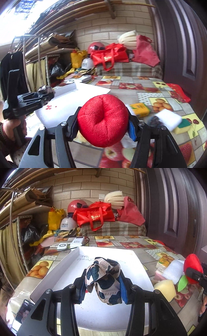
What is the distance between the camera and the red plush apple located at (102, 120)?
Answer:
Measured from the camera, the red plush apple located at (102, 120) is 7.9 cm away.
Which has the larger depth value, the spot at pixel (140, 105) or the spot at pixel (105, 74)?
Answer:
Of the pair the spot at pixel (140, 105) and the spot at pixel (105, 74), the one farther out is the spot at pixel (105, 74).
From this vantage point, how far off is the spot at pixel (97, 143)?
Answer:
By my estimate, the spot at pixel (97, 143) is 6.8 cm from the camera.
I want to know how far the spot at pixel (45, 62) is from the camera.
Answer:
From the lens, the spot at pixel (45, 62) is about 92.1 cm away.
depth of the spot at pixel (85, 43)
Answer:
Along the camera's viewing axis, the spot at pixel (85, 43) is 112.5 cm out.
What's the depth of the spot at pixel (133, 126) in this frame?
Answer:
The spot at pixel (133, 126) lies at roughly 7.1 cm from the camera.
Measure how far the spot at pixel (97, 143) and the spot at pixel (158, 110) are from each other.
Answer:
The direct distance between the spot at pixel (97, 143) and the spot at pixel (158, 110) works out to 28.6 cm.
